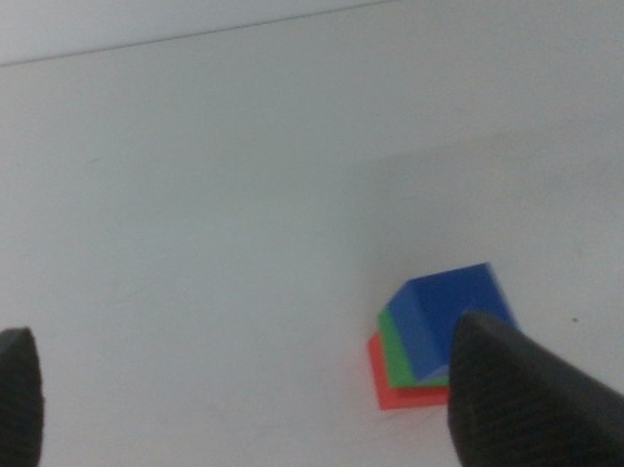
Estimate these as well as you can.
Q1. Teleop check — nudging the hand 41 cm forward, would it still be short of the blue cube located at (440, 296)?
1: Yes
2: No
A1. 2

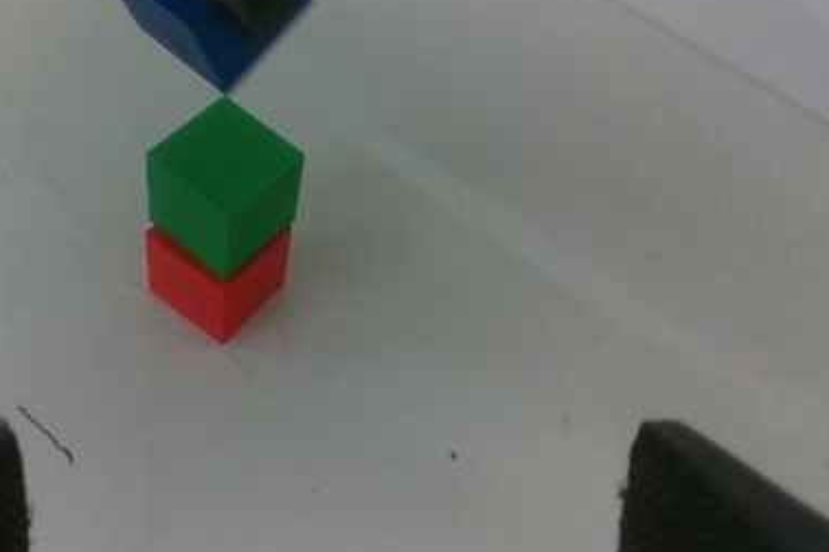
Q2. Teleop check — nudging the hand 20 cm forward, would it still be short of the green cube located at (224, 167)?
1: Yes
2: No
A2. 1

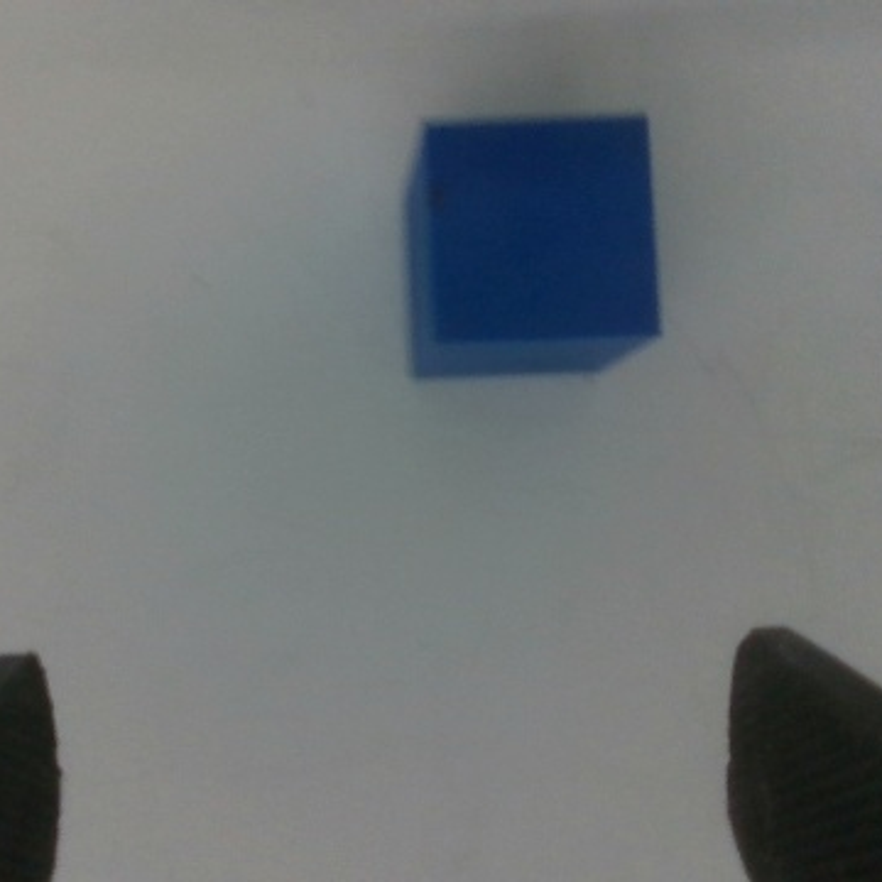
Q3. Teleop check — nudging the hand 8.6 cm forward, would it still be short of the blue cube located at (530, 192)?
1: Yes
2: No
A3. 1

